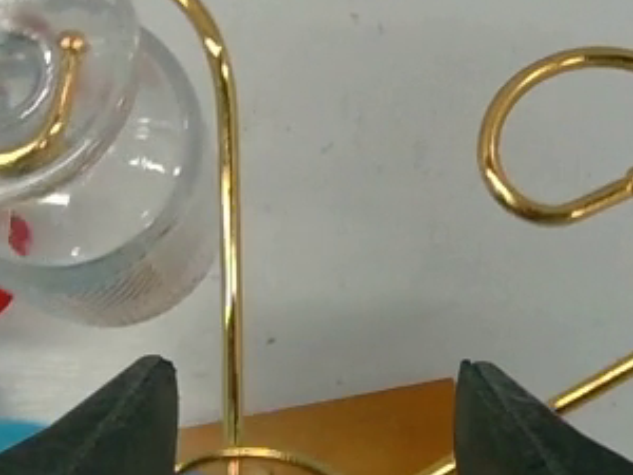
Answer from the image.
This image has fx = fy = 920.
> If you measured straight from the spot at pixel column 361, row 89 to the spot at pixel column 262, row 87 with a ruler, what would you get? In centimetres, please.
5.8
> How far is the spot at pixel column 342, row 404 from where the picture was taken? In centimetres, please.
47.2
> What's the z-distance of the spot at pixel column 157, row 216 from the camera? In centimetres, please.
18.8
